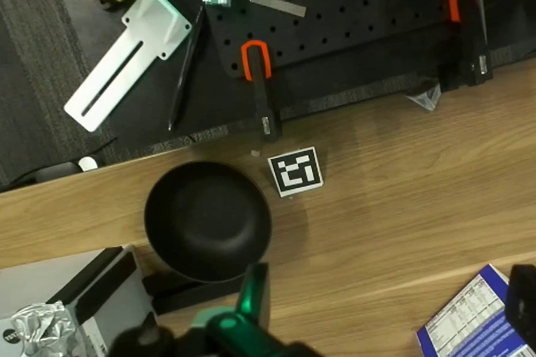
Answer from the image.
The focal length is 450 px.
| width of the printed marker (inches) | 2.7 |
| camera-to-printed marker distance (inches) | 24.8 |
